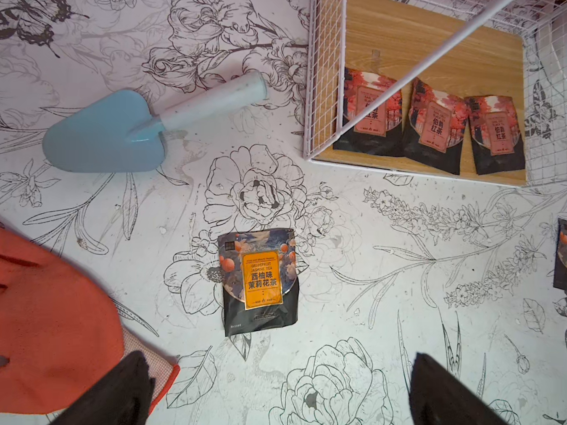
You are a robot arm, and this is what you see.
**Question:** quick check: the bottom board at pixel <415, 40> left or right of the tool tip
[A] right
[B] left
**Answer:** A

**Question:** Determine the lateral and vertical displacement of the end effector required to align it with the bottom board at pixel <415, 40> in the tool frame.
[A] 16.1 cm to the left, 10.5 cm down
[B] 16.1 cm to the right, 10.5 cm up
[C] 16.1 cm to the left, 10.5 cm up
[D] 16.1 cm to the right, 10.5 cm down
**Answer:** B

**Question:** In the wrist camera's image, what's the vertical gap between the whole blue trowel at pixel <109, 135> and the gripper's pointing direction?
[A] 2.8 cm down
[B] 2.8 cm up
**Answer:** B

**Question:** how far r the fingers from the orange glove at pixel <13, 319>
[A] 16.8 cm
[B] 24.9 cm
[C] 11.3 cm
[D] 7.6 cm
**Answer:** B

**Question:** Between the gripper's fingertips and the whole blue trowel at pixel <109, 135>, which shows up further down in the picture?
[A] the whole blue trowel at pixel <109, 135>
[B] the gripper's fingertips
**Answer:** B

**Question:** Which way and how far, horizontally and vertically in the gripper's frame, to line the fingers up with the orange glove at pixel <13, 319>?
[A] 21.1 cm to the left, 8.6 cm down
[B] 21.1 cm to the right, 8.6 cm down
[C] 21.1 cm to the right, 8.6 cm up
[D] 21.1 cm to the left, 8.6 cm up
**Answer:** A

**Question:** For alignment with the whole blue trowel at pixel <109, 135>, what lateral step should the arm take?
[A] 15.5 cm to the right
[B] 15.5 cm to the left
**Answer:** B

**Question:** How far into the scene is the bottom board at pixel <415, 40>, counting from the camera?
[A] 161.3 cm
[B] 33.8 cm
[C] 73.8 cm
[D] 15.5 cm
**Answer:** B

